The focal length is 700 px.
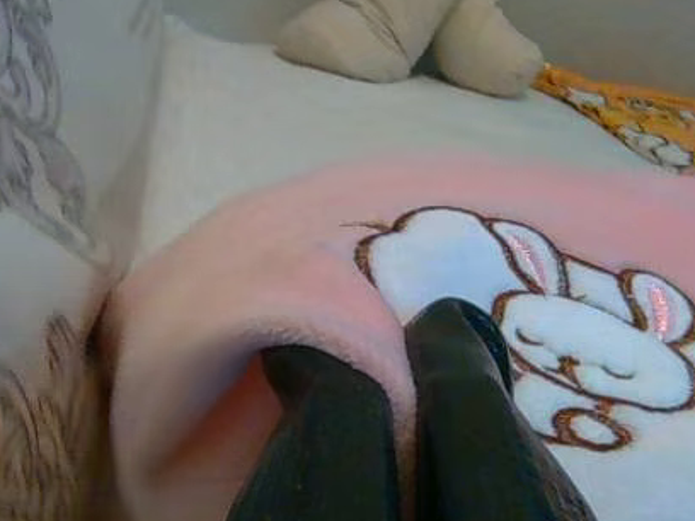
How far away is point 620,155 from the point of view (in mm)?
1027

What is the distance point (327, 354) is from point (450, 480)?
0.022m

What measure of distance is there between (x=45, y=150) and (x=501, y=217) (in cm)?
25.7

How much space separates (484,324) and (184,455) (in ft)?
0.166

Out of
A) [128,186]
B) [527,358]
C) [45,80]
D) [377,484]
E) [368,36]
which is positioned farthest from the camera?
[368,36]

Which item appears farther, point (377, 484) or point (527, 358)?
point (527, 358)

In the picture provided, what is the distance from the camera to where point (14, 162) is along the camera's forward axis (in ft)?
0.946

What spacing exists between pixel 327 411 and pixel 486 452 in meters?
0.016

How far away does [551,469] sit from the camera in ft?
0.219

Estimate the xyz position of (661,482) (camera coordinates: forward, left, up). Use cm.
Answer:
(9.2, -4.2, -3.0)

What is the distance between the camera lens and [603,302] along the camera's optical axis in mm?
142

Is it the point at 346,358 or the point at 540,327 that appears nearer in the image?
the point at 346,358

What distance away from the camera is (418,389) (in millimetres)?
78

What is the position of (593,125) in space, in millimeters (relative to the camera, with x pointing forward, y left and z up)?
(1150, -402, 220)

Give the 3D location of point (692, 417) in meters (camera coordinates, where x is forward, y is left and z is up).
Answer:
(0.114, -0.057, -0.026)

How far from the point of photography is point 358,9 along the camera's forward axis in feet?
3.552

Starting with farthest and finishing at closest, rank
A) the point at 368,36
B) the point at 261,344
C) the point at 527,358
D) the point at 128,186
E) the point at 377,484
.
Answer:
1. the point at 368,36
2. the point at 128,186
3. the point at 527,358
4. the point at 261,344
5. the point at 377,484

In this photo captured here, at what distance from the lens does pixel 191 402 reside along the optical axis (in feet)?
0.322

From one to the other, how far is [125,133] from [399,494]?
0.501 meters

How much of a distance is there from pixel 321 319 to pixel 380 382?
0.041ft

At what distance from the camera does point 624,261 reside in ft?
0.491

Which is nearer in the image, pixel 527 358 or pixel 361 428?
pixel 361 428

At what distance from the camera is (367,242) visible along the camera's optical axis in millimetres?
123
